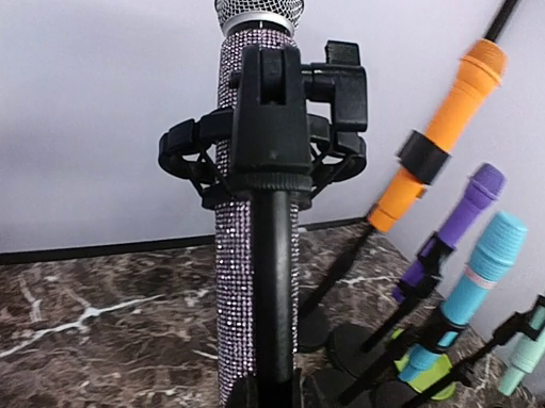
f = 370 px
The z-distance from the camera to pixel (x=58, y=312) is 0.36 m.
As for pixel (x=231, y=13) and pixel (x=35, y=278), the farther away is pixel (x=35, y=278).
Relative to the camera, pixel (x=325, y=221) sits at a depth of 0.87 m.
In this image, the depth of pixel (x=535, y=156) is roughly 0.71 m.
